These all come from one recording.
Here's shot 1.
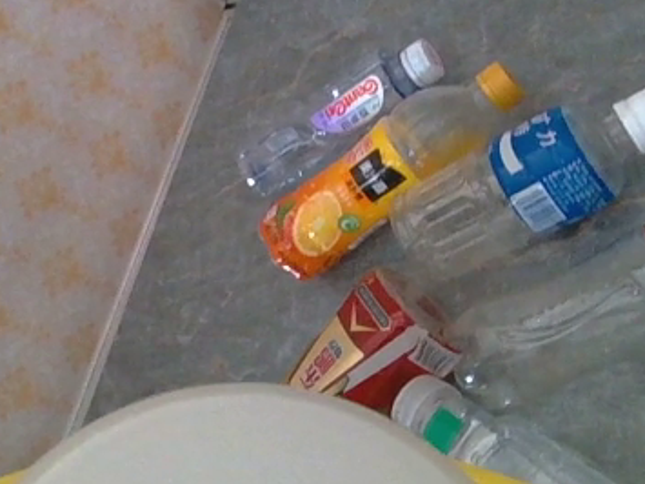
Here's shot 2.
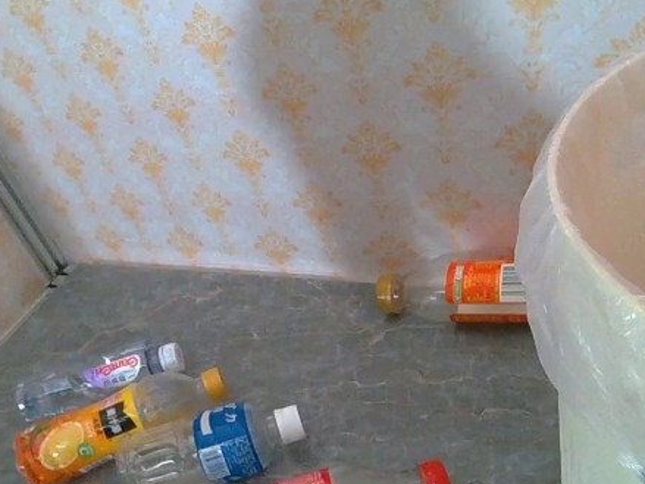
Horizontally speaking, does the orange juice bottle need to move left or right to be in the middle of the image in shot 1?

left

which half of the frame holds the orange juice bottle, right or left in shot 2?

left

